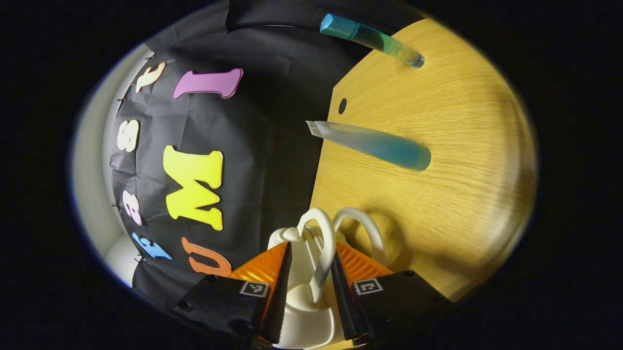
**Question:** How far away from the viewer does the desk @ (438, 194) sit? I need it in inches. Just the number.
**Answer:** 5

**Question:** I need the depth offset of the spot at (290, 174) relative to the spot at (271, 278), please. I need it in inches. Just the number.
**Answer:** 18

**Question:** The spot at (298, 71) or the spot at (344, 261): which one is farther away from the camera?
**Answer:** spot at (298, 71)

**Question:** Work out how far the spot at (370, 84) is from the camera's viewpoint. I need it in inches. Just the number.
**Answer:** 10

